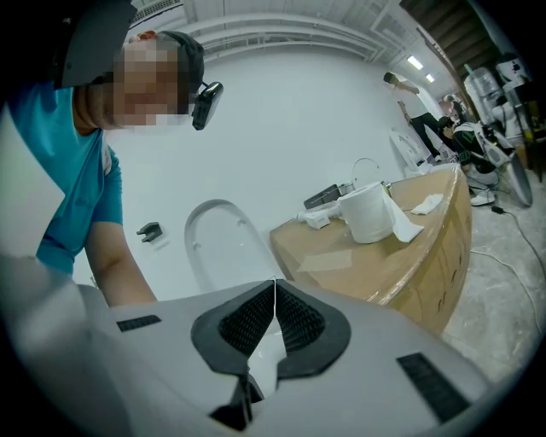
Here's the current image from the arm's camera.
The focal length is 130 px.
Question: is the point at x=260, y=200 further away than 50 cm from cam
(A) Yes (B) No
Answer: (A)

Question: How far into the scene is the point at x=383, y=275, counting from the camera?
(A) 13 cm (B) 26 cm
Answer: (A)

Question: At what distance from the camera does the point at x=298, y=140 appear?
(A) 92 cm (B) 155 cm
Answer: (A)

Question: Please tell me the depth of the point at x=319, y=257 as seen from the camera.
(A) 14 cm (B) 28 cm
Answer: (B)

